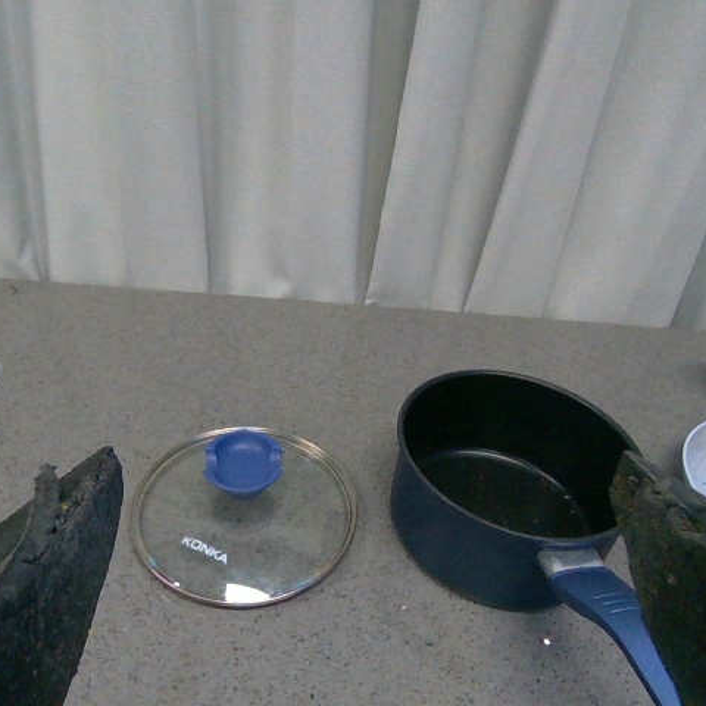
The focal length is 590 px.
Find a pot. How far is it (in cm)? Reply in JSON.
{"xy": [506, 459], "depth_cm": 50.2}
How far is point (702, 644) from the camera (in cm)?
7.9
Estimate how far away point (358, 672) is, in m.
0.350
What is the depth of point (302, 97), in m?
0.603
